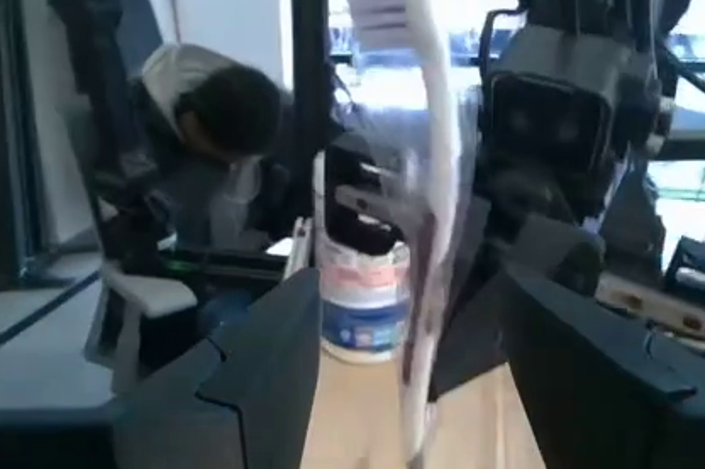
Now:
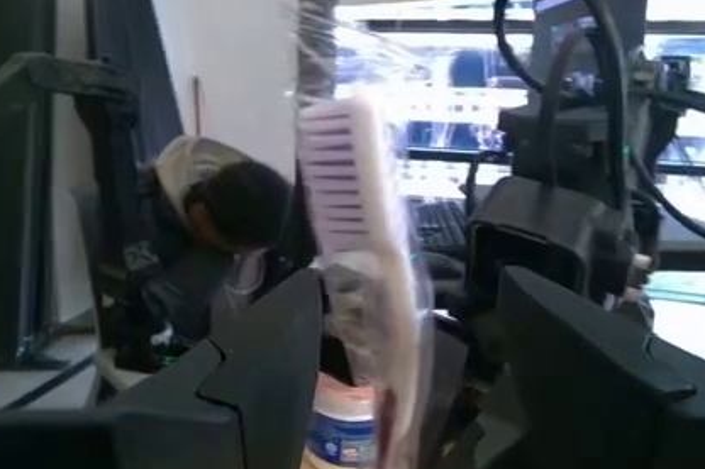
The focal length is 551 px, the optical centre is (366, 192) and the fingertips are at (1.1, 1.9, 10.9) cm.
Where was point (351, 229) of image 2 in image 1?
[394, 22]
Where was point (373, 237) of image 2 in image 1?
[418, 35]
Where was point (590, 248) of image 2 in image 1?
[616, 91]
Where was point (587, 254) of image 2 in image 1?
[613, 97]
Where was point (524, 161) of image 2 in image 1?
[544, 13]
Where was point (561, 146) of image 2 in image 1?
out of view
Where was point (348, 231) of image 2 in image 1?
[390, 24]
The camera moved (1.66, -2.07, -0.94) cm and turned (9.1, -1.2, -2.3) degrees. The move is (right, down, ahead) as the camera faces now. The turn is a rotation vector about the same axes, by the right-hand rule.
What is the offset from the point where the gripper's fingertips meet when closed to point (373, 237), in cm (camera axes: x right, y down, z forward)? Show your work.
Same point in image 1: (418, 35)
Lens distortion: small
Corrected for the turn = (418, 35) rotated by (-9.1, 1.2, 2.3) degrees = (432, 128)
Shift in y = 128 - 237 = -109 px
Pixels from centre = 128 - 192 = -64 px
Depth = (focal length · move down - pixels from centre · move ahead) / shift = (551 · (-2.07) - (-64) · (-0.94)) / (-109) = (-1140.57 - 60.16) / (-109) = -1200.73 / (-109) = 11.0 cm
Right of the camera = (x - centre x) · depth / focal length = (373 - 366) · 11.0 / 551 = 0.1 cm
Down from the camera = (y - centre y) · depth / focal length = (237 - 192) · 11.0 / 551 = 0.9 cm
From the fingertips = (right, down, depth) - fingertips = (0.1, 0.9, 11.0) - (1.1, 1.9, 10.9) = (-1.0, -1.0, 0.1) cm
Would closing now pinch that exact spot? yes
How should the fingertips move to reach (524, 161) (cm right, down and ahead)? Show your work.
Same point in image 1: (544, 13)
Lens distortion: small
Corrected for the turn = (544, 13) rotated by (-9.1, 1.2, 2.3) degrees = (555, 112)
Shift in y = 112 - 161 = -49 px
Pixels from centre = 112 - 192 = -80 px
Depth = (focal length · move down - pixels from centre · move ahead) / shift = (551 · (-2.07) - (-80) · (-0.94)) / (-49) = (-1140.57 - 75.2) / (-49) = -1215.77 / (-49) = 24.8 cm
Right of the camera = (x - centre x) · depth / focal length = (524 - 366) · 24.8 / 551 = 7.1 cm
Down from the camera = (y - centre y) · depth / focal length = (161 - 192) · 24.8 / 551 = -1.4 cm
From the fingertips = (right, down, depth) - fingertips = (7.1, -1.4, 24.8) - (1.1, 1.9, 10.9) = (6.0, -3.3, 13.9) cm
Would closing now pinch that exact spot? no
